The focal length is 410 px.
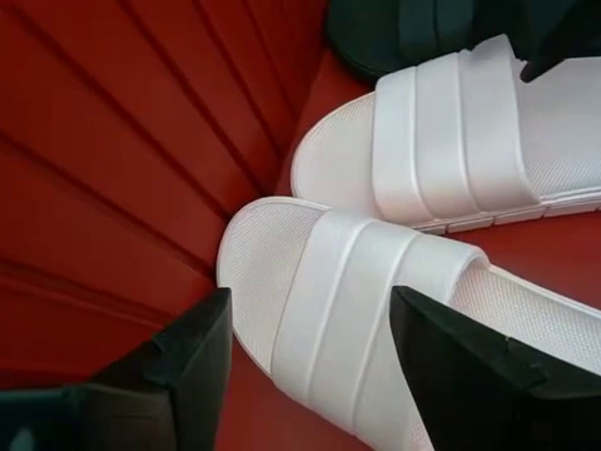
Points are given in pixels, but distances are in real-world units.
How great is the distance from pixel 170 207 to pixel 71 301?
0.203ft

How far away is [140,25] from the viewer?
0.496 ft

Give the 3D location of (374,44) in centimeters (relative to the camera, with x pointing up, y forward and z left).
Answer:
(12.0, 27.2, -4.9)

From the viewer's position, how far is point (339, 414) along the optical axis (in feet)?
0.594

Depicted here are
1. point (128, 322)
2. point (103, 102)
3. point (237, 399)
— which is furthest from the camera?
point (237, 399)

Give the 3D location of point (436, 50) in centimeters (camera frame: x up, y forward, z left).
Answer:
(10.3, 24.5, -8.0)

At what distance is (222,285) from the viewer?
9.06 inches

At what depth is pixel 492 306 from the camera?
0.190 m

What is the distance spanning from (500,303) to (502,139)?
75mm

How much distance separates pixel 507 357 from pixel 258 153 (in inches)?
8.22

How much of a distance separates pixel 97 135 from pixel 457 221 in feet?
0.569

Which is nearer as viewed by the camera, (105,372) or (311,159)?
(105,372)

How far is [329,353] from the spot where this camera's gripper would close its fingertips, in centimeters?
8.5

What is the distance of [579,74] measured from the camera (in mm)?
226

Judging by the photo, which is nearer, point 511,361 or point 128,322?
point 511,361

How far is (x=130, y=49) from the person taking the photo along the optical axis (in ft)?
0.490

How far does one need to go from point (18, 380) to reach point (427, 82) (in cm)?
22.9

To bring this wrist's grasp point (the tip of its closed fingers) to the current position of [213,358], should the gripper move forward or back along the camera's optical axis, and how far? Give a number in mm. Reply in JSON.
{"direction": "back", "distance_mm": 31}

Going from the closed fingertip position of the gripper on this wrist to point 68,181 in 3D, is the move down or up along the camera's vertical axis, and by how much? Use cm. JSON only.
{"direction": "up", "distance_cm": 3.6}

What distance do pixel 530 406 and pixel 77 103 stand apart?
14.8 centimetres

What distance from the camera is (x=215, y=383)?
3.22 inches

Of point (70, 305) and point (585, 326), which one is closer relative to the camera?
point (70, 305)

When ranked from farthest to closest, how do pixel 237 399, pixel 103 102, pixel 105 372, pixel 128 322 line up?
pixel 237 399, pixel 128 322, pixel 103 102, pixel 105 372

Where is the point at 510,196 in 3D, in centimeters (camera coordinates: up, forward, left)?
(1.4, 20.0, -10.0)

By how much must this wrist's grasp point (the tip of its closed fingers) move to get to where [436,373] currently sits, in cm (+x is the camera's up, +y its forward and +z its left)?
(-0.9, -2.7, -2.4)

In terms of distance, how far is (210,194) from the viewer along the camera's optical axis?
22.0 cm

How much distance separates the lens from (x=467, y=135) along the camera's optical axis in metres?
0.198
